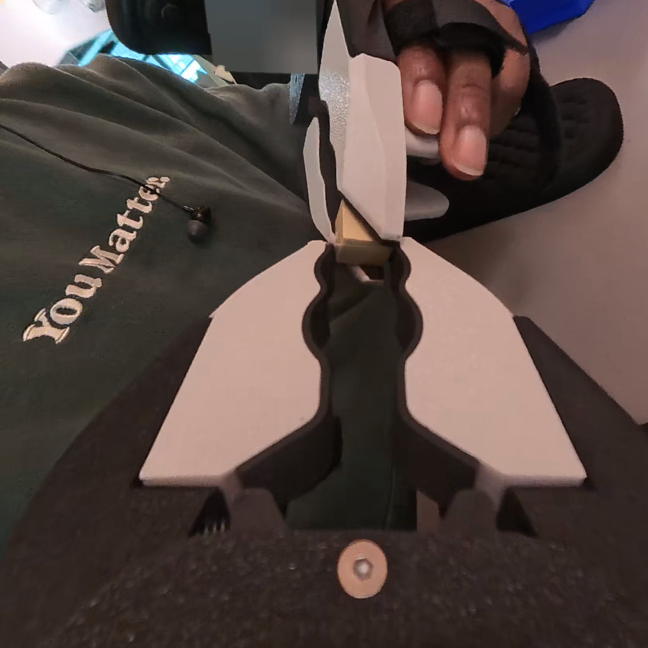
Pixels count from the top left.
### Tell me: pixel <382, 122> or pixel <596, 28>, which is nearer the camera?
Pixel <382, 122>.

### What depth would a depth sensor at the camera report for pixel <601, 592>? Roughly is fine. Say it as you would aloud.
Two inches.

### Next: depth of pixel <565, 241> minus depth of pixel <402, 45>. Roughly is fine. Say it as you would aloud.
Four inches.

### What depth would a depth sensor at the camera report for pixel <222, 206>? Roughly is fine. Say it as you would aloud.
Eleven inches.

